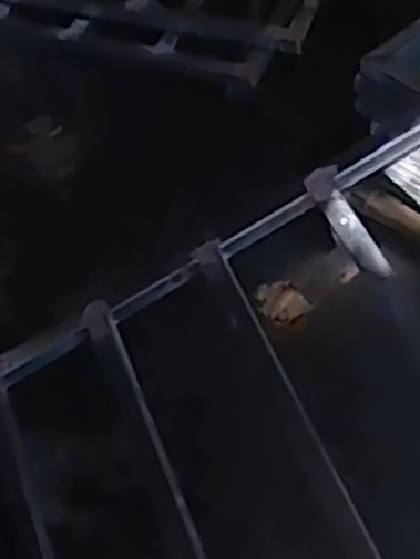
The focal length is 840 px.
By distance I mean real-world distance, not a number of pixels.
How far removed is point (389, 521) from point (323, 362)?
0.159 m

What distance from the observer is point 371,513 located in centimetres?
65.4

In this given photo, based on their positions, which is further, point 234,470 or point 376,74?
point 376,74

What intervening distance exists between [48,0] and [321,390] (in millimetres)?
610

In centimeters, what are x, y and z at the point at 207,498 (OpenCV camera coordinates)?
(-0.2, 17.7, 67.0)

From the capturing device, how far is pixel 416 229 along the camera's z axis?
2.724 ft

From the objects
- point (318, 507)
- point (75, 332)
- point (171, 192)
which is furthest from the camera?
point (171, 192)

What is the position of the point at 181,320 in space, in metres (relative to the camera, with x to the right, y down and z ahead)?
(-0.024, 0.035, 0.707)

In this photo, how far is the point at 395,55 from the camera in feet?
2.457

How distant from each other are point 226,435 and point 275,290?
0.603ft

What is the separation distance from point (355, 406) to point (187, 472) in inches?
6.27

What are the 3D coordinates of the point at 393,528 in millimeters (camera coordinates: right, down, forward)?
(145, 196, 650)

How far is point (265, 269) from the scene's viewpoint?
83.6 cm

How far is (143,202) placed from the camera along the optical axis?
0.892 metres

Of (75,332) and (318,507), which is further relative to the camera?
(75,332)

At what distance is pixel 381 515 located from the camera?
65.5 centimetres

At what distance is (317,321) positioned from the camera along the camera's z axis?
30.87 inches

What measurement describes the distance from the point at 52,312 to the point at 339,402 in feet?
0.941

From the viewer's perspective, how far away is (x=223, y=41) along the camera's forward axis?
1029 mm

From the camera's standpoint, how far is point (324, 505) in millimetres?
648

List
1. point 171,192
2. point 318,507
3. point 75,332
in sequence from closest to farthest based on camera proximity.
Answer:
point 318,507
point 75,332
point 171,192

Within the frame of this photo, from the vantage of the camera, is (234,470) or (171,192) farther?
(171,192)

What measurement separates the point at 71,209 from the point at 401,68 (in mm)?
348
